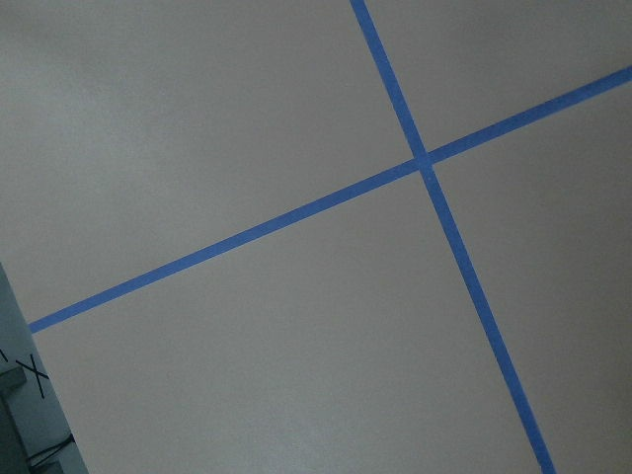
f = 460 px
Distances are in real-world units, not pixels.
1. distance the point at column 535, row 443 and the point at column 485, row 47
304 mm or so.
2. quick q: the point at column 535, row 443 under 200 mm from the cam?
No
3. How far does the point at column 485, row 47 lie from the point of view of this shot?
The camera is 338 mm from the point at column 485, row 47.
